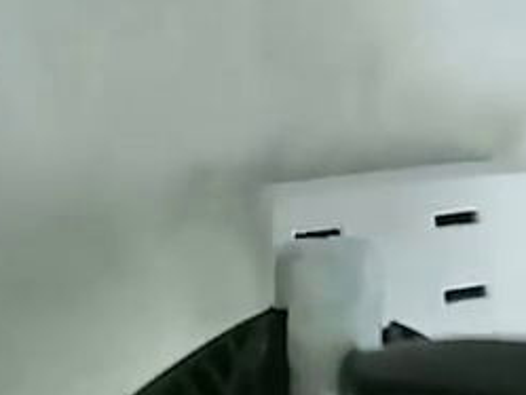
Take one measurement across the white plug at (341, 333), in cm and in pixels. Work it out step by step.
Real size ≈ 1.2 cm
Endpoints: (287, 335), (378, 332)
Size in pixels = √((378 − 287)² + (335 − 332)²) = 91 px
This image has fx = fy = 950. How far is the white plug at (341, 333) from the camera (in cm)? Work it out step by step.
Depth = focal length × real size ÷ size in pixels = 950 × 1.2 ÷ 91 = 12.5 cm
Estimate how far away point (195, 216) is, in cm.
16.1
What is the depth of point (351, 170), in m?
0.165
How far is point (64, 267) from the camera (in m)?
0.158
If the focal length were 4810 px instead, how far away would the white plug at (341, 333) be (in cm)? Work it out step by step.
Depth = focal length × real size ÷ size in pixels = 4810 × 1.2 ÷ 91 = 63.4 cm
